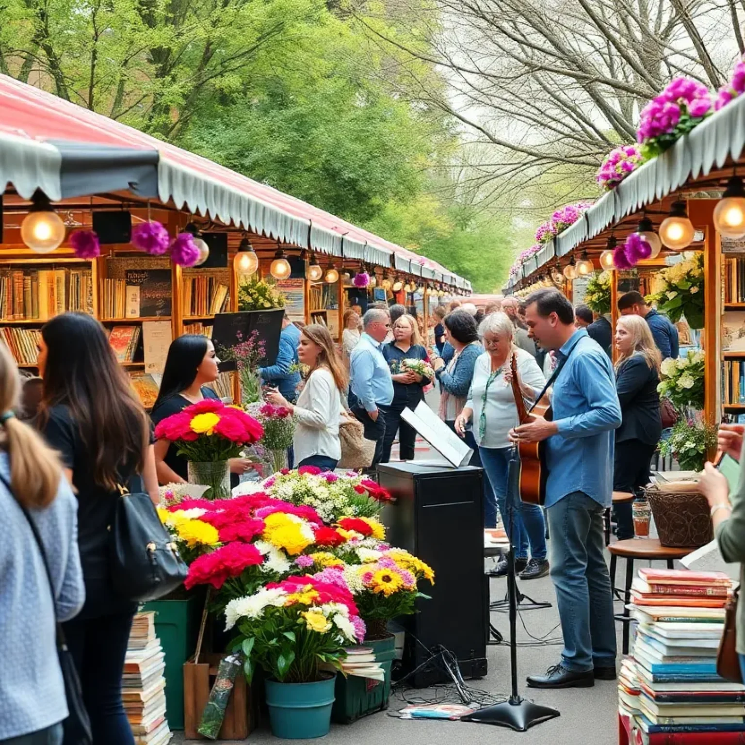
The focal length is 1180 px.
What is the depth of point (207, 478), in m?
6.555
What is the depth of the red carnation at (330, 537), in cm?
615.2
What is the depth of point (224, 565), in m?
5.711
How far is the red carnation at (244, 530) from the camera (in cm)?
590.6
